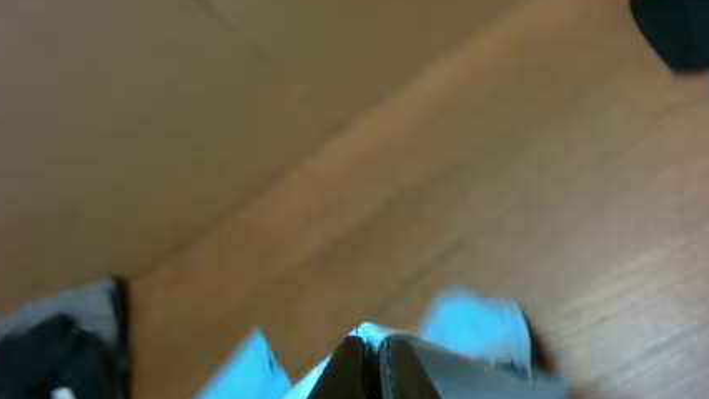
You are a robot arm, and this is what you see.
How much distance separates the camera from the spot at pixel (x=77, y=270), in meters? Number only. 0.851
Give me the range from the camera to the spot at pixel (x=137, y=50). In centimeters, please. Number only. 59.4
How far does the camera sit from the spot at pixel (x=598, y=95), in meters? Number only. 0.581
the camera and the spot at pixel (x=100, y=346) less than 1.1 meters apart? yes
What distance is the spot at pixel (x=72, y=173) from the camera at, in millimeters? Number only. 701
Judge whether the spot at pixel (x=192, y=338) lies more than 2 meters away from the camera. no
